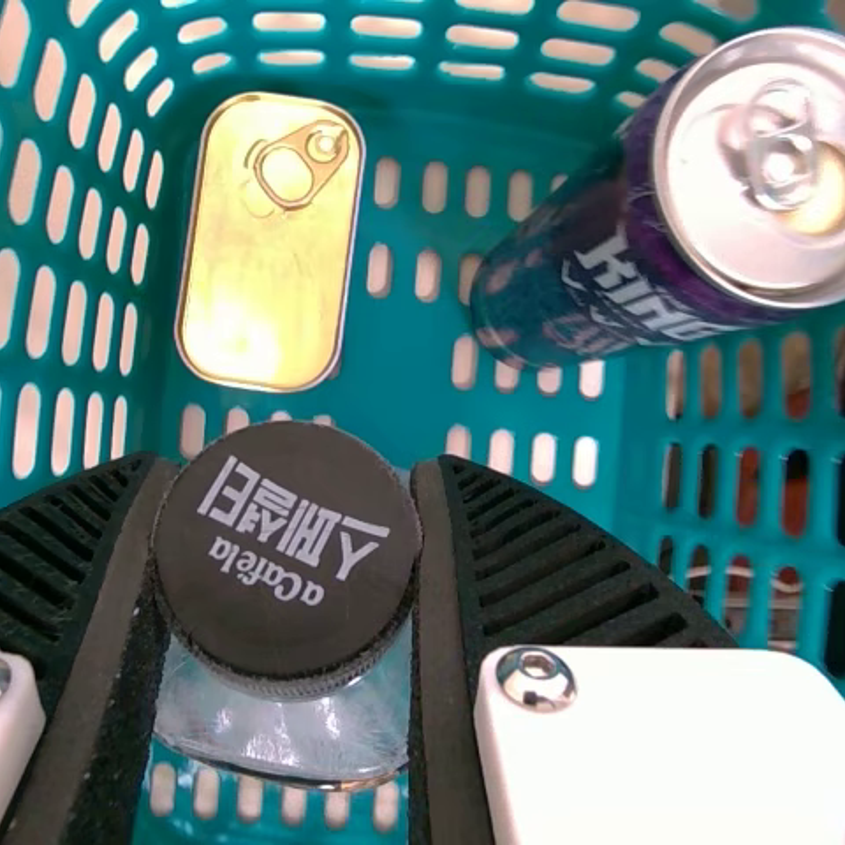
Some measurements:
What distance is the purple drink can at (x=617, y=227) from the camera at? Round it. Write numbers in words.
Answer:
fifteen centimetres
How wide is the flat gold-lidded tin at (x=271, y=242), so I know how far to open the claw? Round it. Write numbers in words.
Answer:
six centimetres
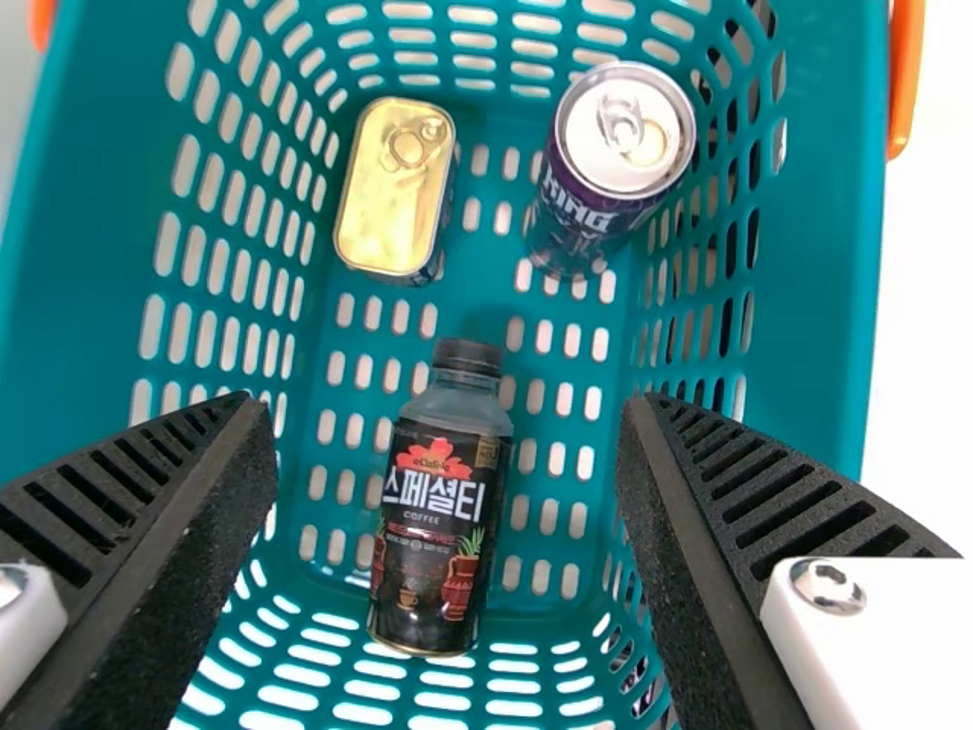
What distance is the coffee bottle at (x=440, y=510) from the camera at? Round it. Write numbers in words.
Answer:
thirty centimetres
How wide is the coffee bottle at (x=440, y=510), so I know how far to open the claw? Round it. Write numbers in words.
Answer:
six centimetres
